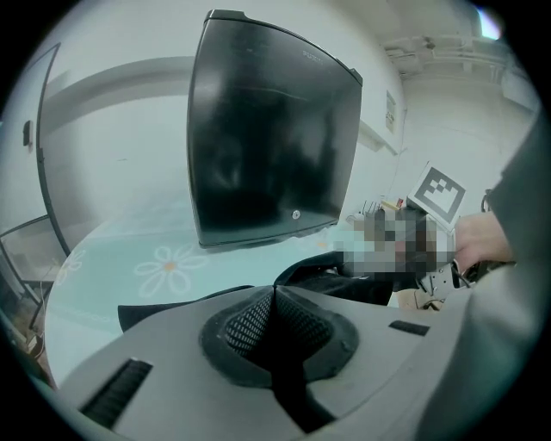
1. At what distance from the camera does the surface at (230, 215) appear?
about 23.0 cm
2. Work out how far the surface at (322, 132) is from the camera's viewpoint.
about 23.1 cm
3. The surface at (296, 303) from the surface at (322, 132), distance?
about 29.6 cm
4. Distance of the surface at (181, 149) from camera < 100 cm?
yes
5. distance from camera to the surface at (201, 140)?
about 15.9 cm
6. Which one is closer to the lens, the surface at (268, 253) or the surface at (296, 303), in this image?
the surface at (296, 303)
